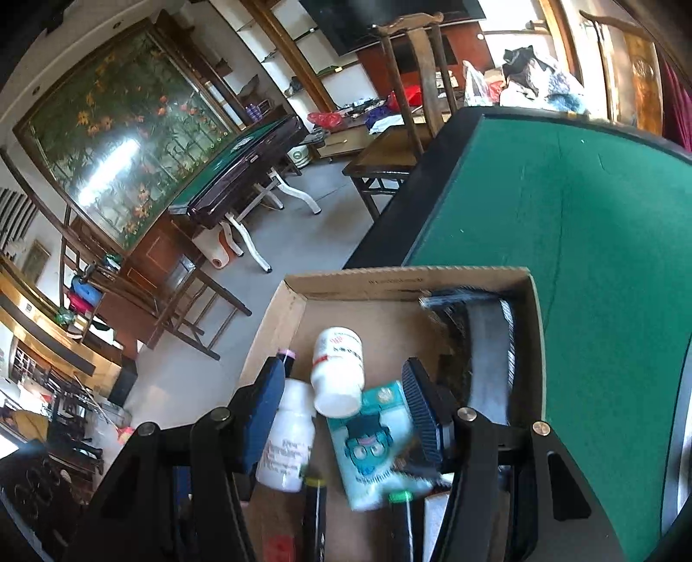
<question>How far is the dark bristled brush at pixel x=488, y=346 located from the point at x=233, y=188? I need it in centimetres. Answer in a sentence.</question>
<answer>The real-world distance between the dark bristled brush at pixel x=488, y=346 and the point at x=233, y=188 is approximately 142 centimeters.</answer>
<question>How far from the camera would you say the open brown cardboard box at pixel x=415, y=276 is? I need it in centimetres. Answer in a sentence.</question>
<answer>The distance from the camera to the open brown cardboard box at pixel x=415, y=276 is 18 centimeters.</answer>
<question>Does the dark bristled brush at pixel x=488, y=346 or the point at x=263, y=308 sit farther from the camera? Answer in a sentence.</question>
<answer>Of the dark bristled brush at pixel x=488, y=346 and the point at x=263, y=308, the more distant from the viewpoint is the point at x=263, y=308.</answer>
<question>Which of the two, the point at x=314, y=228 or the point at x=233, y=188, is further from the camera? Answer in a sentence.</question>
<answer>Checking the point at x=314, y=228 against the point at x=233, y=188, the farther from the camera turns out to be the point at x=314, y=228.</answer>
<question>Tell me how far into the scene the point at x=167, y=184 sits, measured from the camera. I need it in centimetres. Answer in a sentence.</question>
<answer>The point at x=167, y=184 appears at a camera distance of 212 centimeters.</answer>
<question>What's the z-distance of the point at x=467, y=458 from the camera? I need it in centimetres. Answer in a sentence.</question>
<answer>The picture puts the point at x=467, y=458 at a depth of 5 centimeters.</answer>
